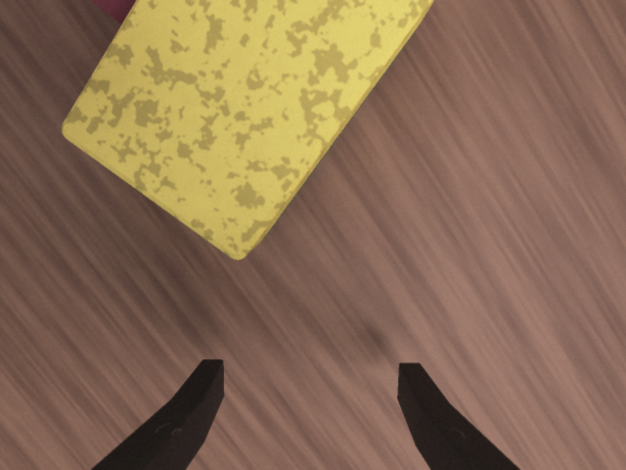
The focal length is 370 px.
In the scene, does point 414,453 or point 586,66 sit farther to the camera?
point 414,453

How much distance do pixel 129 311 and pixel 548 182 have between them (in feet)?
0.571

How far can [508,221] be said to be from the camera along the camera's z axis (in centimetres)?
14.3

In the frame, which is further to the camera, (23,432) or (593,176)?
(23,432)

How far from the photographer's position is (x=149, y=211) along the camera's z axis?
0.484ft

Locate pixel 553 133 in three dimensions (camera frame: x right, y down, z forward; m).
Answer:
(0.089, -0.038, 0.138)

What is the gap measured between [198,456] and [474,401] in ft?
0.400

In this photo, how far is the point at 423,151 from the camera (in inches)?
5.52

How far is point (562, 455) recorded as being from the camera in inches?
6.19

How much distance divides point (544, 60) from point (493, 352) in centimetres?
11.3

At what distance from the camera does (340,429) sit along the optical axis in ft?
0.521

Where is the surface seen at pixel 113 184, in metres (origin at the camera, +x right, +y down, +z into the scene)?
(-0.079, -0.020, 0.146)

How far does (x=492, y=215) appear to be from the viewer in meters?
0.143

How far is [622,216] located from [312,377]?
13.7cm

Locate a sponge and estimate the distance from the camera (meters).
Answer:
(234,102), 0.102 meters

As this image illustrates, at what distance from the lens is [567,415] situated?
15.4cm

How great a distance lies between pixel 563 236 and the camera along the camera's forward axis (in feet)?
0.470

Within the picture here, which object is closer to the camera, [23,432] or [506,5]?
[506,5]
